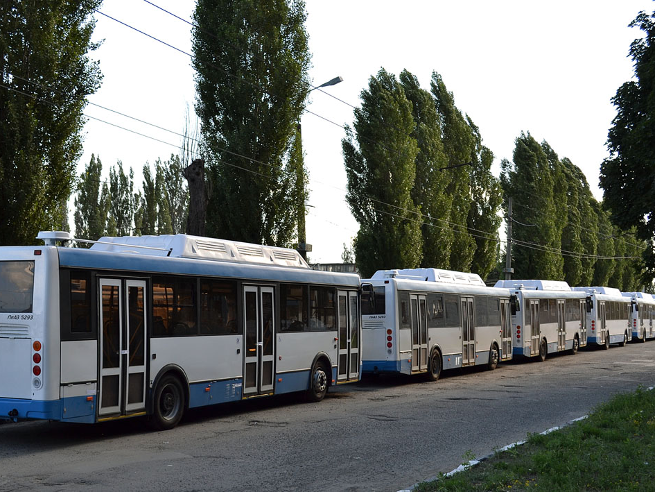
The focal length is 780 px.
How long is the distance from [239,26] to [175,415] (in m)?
18.3

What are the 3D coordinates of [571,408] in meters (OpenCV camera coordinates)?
(5.00, 3.33, 16.18)

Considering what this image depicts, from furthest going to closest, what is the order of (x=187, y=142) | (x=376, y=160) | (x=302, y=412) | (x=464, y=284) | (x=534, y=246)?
(x=534, y=246)
(x=376, y=160)
(x=187, y=142)
(x=464, y=284)
(x=302, y=412)

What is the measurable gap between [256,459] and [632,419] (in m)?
5.98

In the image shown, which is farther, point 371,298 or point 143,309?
point 371,298

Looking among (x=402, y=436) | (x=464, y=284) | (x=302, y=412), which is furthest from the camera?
(x=464, y=284)

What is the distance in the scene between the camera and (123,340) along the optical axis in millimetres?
11906

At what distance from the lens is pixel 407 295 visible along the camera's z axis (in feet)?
72.8

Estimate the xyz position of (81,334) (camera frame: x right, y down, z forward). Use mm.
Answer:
(-3564, 1276, 11146)

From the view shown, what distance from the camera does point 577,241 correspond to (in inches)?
2829

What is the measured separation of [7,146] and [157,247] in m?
8.57

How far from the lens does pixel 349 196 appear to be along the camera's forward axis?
142ft

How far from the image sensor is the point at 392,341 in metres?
21.4

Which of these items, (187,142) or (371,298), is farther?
(187,142)

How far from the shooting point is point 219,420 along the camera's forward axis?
564 inches

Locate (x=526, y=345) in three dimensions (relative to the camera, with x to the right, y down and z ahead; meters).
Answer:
(7.96, 4.00, 31.52)

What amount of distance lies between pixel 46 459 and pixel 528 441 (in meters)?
6.39

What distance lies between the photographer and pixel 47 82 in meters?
20.8

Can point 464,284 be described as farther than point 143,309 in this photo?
Yes

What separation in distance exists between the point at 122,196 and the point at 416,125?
92.4ft

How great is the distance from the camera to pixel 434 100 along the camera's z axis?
5020 centimetres

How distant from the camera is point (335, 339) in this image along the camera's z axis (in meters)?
18.3

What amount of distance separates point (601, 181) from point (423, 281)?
6627mm
